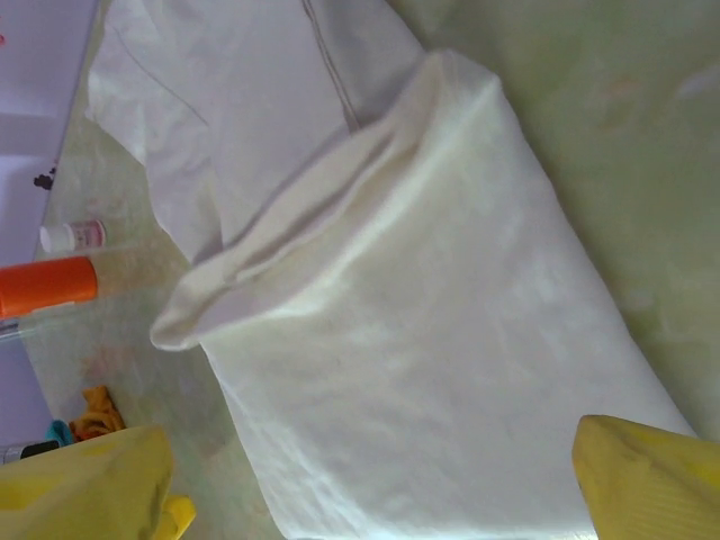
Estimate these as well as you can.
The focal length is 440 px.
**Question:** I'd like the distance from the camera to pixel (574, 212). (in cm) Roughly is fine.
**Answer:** 17

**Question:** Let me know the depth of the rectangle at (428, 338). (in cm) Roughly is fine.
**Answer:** 21

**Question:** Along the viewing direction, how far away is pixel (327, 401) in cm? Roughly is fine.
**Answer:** 25

